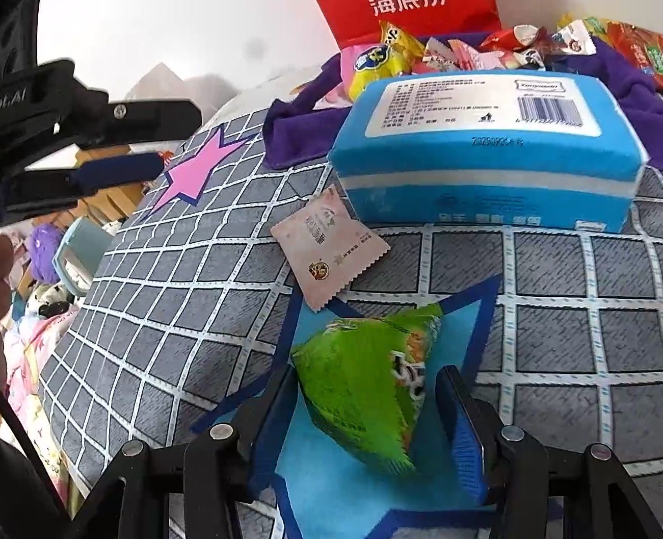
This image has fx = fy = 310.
The scene depth at the spot at pixel (546, 232) is 131 mm.
The scene depth at the spot at pixel (258, 204) is 251 mm.
The scene depth at the spot at pixel (462, 504) is 81 mm.
